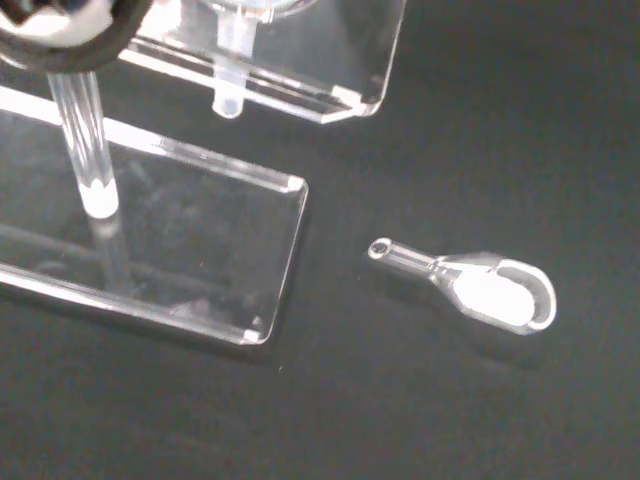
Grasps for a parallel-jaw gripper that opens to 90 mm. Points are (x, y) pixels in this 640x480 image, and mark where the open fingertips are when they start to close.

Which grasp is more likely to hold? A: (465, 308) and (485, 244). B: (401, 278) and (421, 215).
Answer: A

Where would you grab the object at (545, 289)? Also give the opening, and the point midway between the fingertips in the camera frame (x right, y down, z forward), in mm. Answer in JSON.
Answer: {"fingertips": [[479, 310], [500, 248]], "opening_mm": 42, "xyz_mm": [94, 21, 344]}

